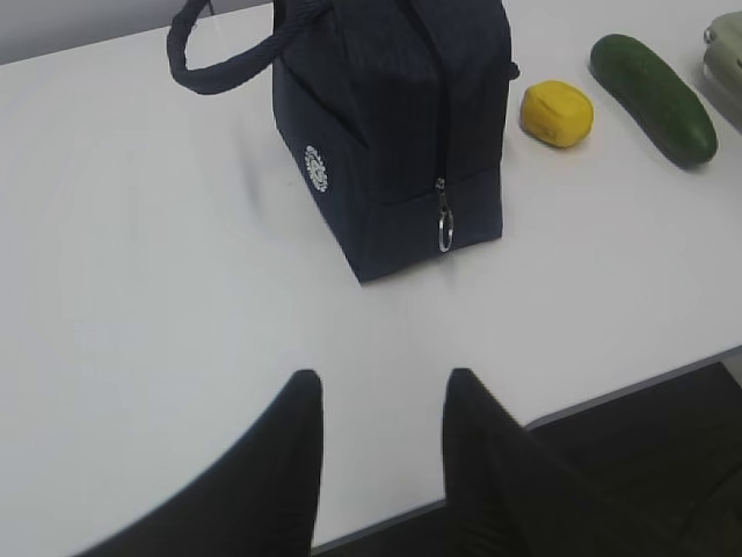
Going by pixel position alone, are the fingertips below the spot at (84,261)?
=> Yes.
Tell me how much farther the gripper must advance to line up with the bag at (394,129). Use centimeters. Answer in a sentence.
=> Depth-wise, along the approach, the bag at (394,129) lies in front of the fingers by 25.9cm.
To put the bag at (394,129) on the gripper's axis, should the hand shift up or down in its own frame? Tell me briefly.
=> Move up.
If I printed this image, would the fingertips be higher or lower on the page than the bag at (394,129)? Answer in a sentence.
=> In the image, the fingertips appear lower than the bag at (394,129).
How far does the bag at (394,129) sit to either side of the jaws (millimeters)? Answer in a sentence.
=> Measured left/right from the fingertips, the bag at (394,129) sits 10mm right.
